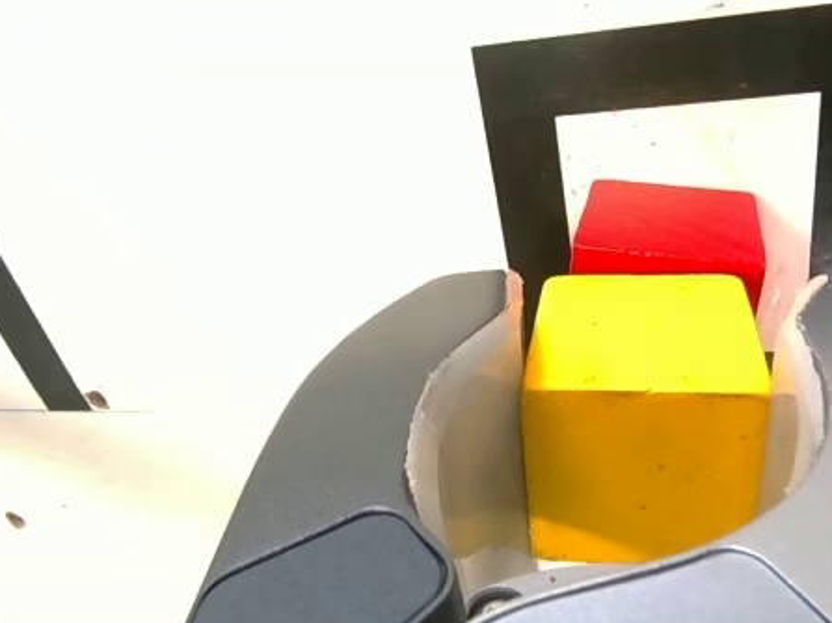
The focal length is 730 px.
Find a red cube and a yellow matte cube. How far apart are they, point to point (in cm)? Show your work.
Red cube: at (641, 229), depth ≈ 15.8 cm
Yellow matte cube: at (685, 424), depth ≈ 10.9 cm
Gap in the image plane ≈ 3.7 cm
Depth gap = 15.8 - 10.9 = 4.9 cm
Total distance = sqrt(gap in the image plane^2 + depth gap^2) = sqrt(3.7^2 + 4.9^2) = 6.1 cm
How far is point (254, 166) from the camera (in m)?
0.201
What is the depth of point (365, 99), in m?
0.185
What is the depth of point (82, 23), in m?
0.188
